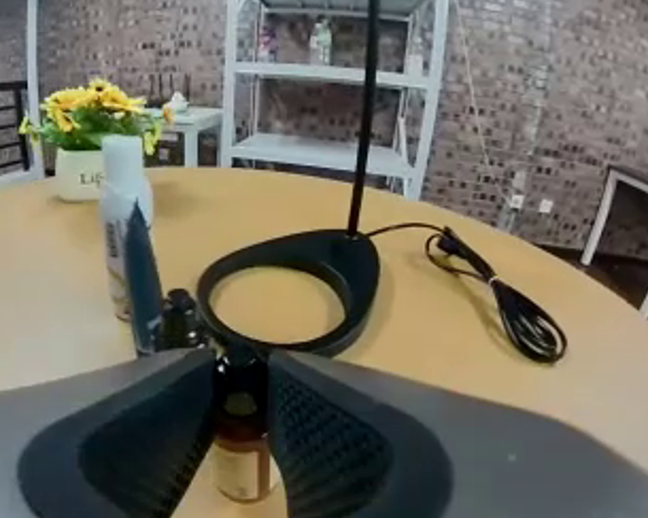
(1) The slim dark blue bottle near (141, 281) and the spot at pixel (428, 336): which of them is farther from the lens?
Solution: The spot at pixel (428, 336), by depth.
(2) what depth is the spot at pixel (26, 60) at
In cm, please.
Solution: Roughly 183.3 cm.
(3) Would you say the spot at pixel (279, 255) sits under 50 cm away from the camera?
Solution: yes
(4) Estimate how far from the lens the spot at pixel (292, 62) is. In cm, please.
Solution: Around 184.3 cm.
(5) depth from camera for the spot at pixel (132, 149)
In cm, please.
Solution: 17.3 cm, roughly.
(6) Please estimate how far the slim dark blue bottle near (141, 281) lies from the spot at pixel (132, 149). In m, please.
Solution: Approximately 0.088 m.
